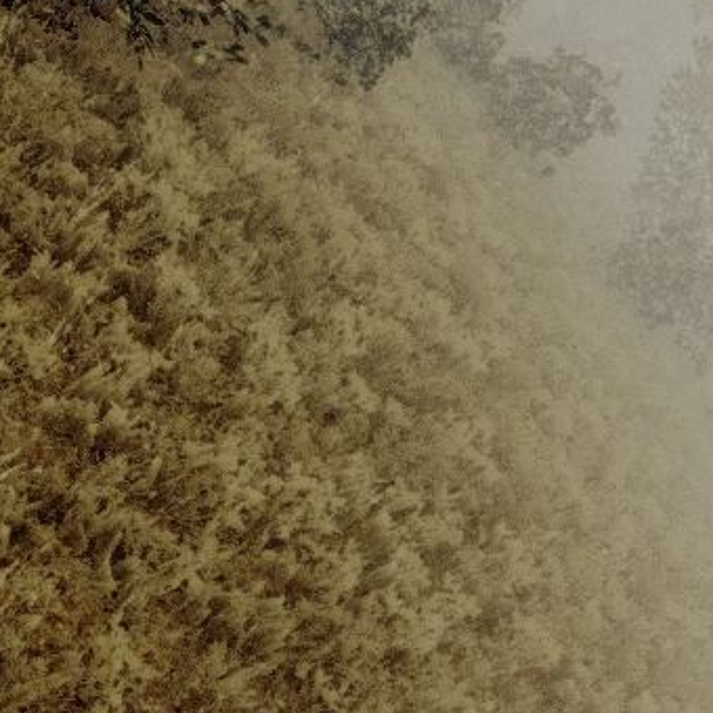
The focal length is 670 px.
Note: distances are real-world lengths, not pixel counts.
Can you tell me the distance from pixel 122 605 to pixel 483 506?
14.3ft

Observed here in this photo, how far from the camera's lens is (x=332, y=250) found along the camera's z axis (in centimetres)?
729

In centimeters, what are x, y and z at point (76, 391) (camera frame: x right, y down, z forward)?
(-165, 25, 434)

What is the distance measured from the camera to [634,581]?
8.29 meters

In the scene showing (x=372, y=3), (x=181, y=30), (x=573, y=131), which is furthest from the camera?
(x=573, y=131)

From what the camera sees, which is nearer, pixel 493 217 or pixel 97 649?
pixel 97 649

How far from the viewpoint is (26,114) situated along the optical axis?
4892 millimetres

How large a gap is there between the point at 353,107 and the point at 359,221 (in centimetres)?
221

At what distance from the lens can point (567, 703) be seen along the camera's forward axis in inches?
219

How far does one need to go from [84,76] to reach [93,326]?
9.88 feet

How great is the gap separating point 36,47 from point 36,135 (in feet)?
3.14

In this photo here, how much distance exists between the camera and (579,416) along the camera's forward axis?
10.2 meters

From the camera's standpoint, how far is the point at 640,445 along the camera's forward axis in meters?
12.2

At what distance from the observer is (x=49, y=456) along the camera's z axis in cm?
415

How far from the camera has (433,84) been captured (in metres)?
13.4

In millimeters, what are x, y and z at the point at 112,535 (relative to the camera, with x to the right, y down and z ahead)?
(-1353, 1041, 3913)

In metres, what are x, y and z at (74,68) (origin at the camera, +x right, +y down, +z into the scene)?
(-2.13, -2.18, 5.97)

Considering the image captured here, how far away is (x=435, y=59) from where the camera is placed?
15287 millimetres

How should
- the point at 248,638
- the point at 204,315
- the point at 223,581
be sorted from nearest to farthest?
the point at 248,638 → the point at 223,581 → the point at 204,315

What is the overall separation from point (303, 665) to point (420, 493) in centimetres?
255

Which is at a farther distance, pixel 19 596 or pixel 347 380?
pixel 347 380

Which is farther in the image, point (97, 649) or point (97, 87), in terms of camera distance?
point (97, 87)
